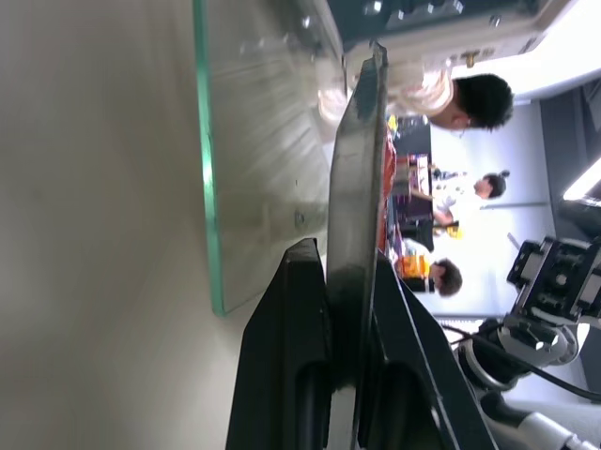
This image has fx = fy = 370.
Using depth, how far is point [433, 52] from point [395, 307]? Use metres.
roughly 0.294 meters
What distance is point [433, 60] from the camera at? Use metres.
roughly 0.306 meters
From where the camera stands, is point [395, 307] or point [529, 27] closer?
point [395, 307]
Could you estimate how far point [350, 412] is from the camera? Use metres.
roughly 0.065 meters
